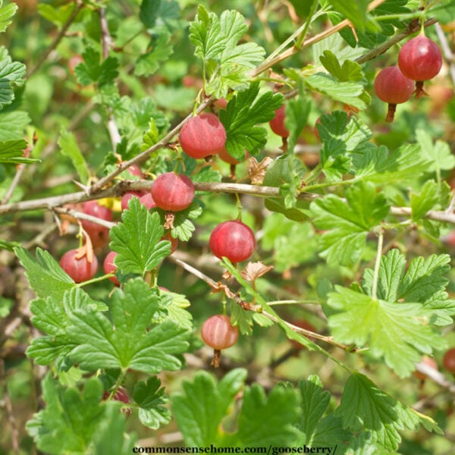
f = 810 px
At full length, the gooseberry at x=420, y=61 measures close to 2.0 cm.
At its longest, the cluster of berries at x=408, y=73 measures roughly 2.9 cm.
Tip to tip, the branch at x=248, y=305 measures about 6.6 cm.
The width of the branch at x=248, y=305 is 0.2 cm.
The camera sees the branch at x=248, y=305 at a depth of 25.2 cm.
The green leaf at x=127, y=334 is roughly 3.4 cm across.
